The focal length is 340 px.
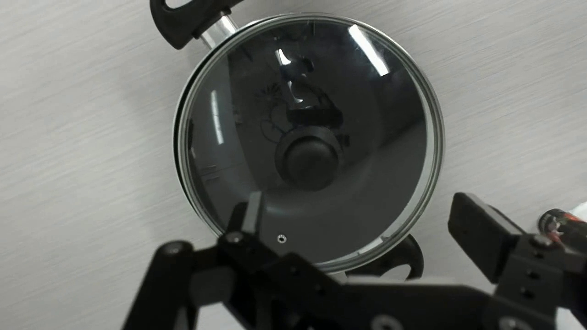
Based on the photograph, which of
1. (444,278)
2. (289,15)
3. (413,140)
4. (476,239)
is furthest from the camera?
(444,278)

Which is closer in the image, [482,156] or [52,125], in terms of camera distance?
[52,125]

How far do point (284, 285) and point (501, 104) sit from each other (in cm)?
44.3

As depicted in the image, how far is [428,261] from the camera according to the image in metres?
0.481

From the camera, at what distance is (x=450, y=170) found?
17.53 inches

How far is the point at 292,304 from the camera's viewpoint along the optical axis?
0.085 m

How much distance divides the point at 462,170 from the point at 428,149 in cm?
15.9

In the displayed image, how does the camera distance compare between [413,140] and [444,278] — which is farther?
[444,278]

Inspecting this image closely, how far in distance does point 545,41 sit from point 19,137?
0.639 m

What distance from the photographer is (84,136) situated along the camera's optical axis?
399mm

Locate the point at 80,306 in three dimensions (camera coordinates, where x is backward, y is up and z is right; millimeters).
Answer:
(-462, -193, -294)

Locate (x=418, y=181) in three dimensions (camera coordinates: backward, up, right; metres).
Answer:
(-0.328, -0.015, 0.120)

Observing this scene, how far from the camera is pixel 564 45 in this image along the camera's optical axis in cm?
41.1

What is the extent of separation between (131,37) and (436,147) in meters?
0.343

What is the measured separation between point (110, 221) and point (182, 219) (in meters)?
0.090

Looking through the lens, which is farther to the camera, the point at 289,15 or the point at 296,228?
the point at 296,228

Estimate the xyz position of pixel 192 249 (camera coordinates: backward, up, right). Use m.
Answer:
(-0.109, -0.027, -0.033)

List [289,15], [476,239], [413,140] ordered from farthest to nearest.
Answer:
[413,140]
[289,15]
[476,239]

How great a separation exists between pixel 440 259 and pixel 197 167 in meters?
0.361

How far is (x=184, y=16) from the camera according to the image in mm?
282

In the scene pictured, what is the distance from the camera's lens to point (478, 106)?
42.5 centimetres

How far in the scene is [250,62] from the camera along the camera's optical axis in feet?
1.021

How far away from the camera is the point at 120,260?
445mm
